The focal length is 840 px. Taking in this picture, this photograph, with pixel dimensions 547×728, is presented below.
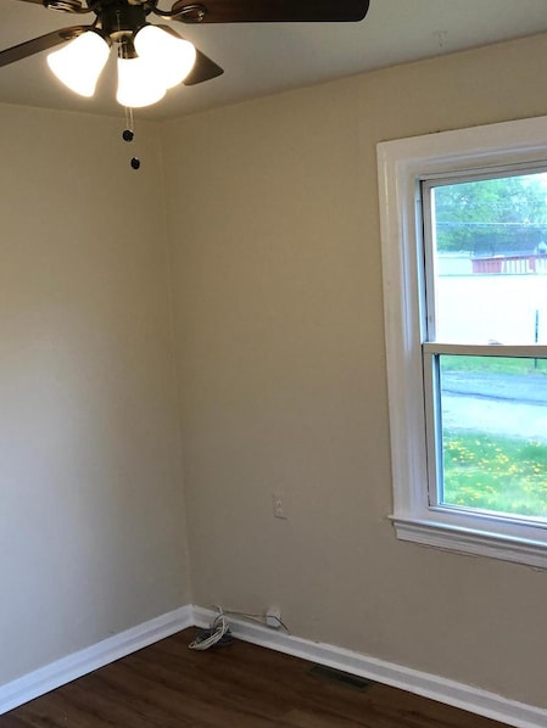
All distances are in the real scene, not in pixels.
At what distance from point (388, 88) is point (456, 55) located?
287mm

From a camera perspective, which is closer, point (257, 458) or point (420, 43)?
point (420, 43)

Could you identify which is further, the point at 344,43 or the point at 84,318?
the point at 84,318

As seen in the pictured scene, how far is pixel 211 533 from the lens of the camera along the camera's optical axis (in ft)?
13.0

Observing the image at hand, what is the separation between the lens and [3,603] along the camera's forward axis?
3327 millimetres

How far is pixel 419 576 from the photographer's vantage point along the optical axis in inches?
127

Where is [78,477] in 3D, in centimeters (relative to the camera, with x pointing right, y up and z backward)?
(-83, -49, -359)

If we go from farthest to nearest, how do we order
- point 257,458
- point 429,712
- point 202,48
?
point 257,458, point 429,712, point 202,48

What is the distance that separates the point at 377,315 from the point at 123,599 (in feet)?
5.68

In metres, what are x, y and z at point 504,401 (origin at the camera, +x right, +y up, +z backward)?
(0.82, -0.13, -3.01)

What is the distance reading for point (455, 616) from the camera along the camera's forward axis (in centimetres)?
315

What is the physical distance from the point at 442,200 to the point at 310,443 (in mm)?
1116

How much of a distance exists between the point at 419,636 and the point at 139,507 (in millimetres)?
1368

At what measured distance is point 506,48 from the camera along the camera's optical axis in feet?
9.14

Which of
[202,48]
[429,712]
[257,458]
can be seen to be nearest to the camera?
[202,48]

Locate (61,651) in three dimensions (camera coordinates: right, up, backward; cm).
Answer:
(-89, -122, -354)

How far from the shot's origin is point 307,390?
3.48 meters

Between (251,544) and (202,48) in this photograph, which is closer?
(202,48)

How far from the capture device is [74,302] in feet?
11.6

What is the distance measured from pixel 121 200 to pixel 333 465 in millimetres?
1479

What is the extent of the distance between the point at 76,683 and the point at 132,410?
1.18 m

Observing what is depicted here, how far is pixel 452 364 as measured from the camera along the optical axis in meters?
3.13

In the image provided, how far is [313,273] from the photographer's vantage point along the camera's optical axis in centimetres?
339
